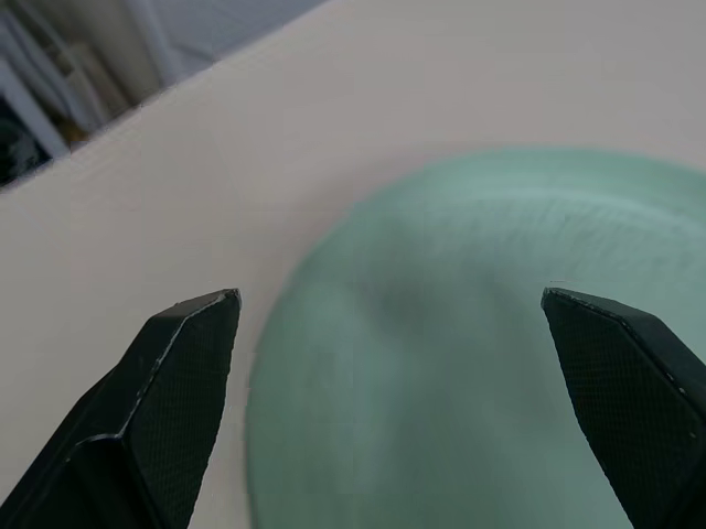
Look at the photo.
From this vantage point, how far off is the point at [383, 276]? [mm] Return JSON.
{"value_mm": 149}
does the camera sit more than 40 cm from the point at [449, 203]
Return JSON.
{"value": false}
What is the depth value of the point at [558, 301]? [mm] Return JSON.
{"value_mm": 96}
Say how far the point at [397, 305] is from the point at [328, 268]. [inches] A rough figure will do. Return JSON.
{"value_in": 1}
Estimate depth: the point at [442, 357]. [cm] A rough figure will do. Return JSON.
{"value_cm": 13}
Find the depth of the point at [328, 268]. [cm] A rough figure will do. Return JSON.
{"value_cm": 15}
